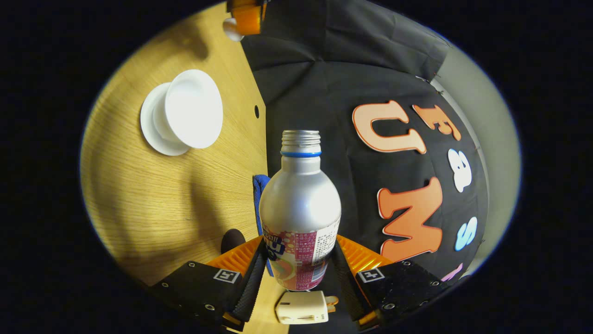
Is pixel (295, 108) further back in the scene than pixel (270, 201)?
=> Yep.
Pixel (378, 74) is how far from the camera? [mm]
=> Relative to the camera, pixel (378, 74) sits at a depth of 541 millimetres.
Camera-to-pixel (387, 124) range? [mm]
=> The range from the camera to pixel (387, 124) is 471 millimetres.
